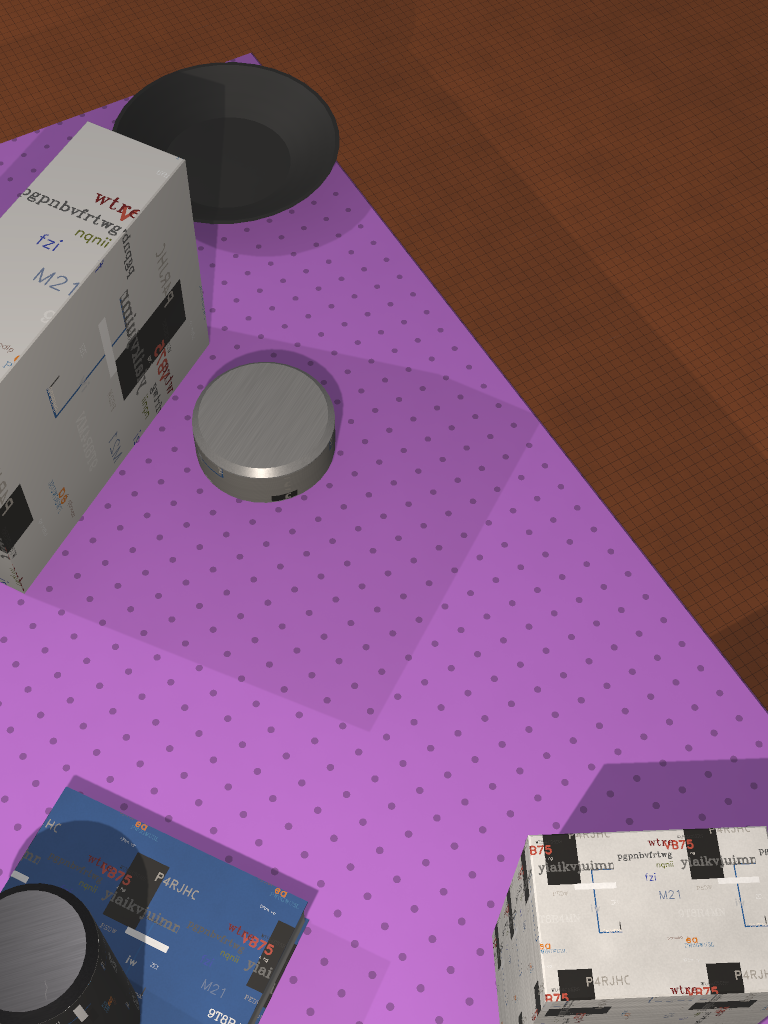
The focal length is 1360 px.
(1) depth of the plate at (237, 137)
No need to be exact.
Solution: 973 millimeters
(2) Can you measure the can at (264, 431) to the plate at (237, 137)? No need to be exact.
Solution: 281 millimeters
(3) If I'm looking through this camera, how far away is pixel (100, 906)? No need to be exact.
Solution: 655 millimeters
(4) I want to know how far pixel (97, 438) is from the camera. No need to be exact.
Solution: 784 millimeters
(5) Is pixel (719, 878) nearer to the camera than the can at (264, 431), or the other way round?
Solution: pixel (719, 878)
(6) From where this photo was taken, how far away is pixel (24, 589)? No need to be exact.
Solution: 777 millimeters
